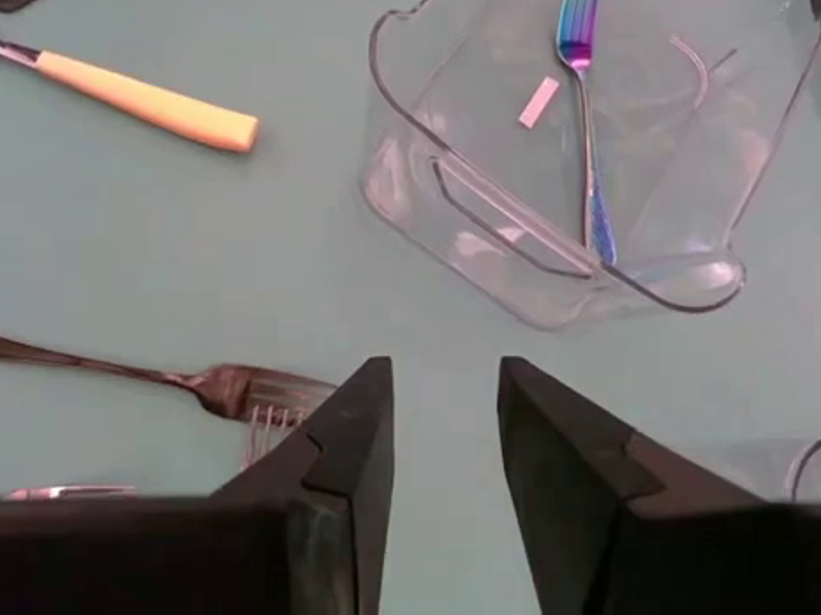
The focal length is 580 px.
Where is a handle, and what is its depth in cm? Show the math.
Location: (224, 129)
Opposite edges: (35, 68), (255, 138)
Span in pixels = √((255 - 35)² + (138 - 68)²) = 231 px
Real span ≈ 11.2 cm
Depth = focal length × real span / span in pixels = 580 × 11.2 / 231 = 28.1 cm
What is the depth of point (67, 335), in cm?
26.1
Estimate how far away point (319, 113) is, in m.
0.315
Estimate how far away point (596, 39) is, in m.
0.367
